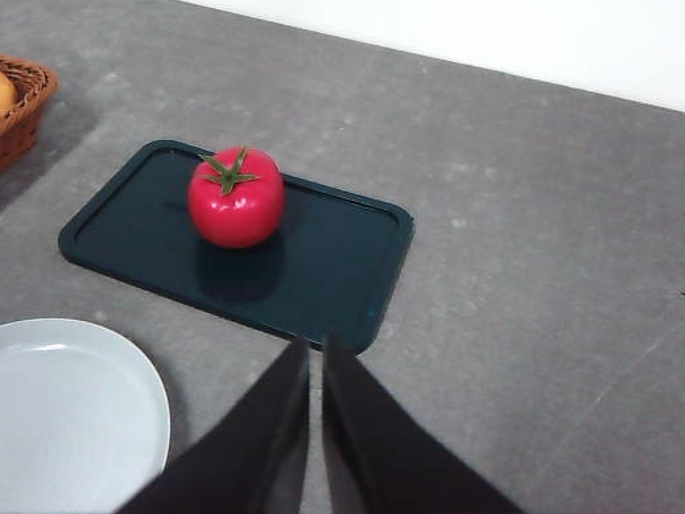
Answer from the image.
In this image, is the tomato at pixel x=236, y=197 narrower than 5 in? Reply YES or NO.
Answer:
YES
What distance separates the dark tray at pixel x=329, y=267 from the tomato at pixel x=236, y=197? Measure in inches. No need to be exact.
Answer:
approximately 4 in
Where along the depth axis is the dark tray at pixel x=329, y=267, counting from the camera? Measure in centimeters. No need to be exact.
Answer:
approximately 48 cm
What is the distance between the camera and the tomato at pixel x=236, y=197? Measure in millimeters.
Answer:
approximately 453 mm
